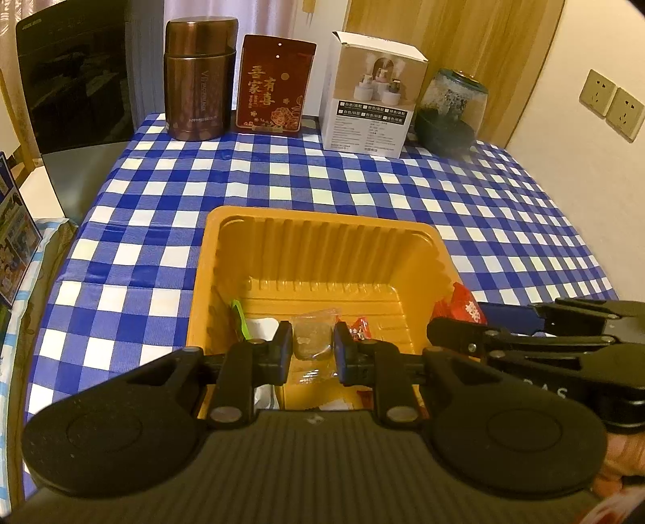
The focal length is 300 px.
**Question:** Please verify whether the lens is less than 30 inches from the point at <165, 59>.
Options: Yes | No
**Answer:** Yes

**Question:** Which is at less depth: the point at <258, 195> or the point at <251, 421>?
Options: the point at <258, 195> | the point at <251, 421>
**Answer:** the point at <251, 421>

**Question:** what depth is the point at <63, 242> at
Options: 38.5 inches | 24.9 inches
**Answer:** 24.9 inches

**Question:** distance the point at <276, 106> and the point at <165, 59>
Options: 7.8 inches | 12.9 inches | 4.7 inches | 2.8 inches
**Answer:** 7.8 inches

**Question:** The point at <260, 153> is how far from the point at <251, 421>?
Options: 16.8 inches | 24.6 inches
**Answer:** 16.8 inches

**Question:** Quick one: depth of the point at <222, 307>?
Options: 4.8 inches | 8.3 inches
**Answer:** 8.3 inches

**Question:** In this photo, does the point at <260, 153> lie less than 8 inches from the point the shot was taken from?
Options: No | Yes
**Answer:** No

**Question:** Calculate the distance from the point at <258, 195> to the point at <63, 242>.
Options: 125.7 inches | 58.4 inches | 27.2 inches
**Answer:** 27.2 inches

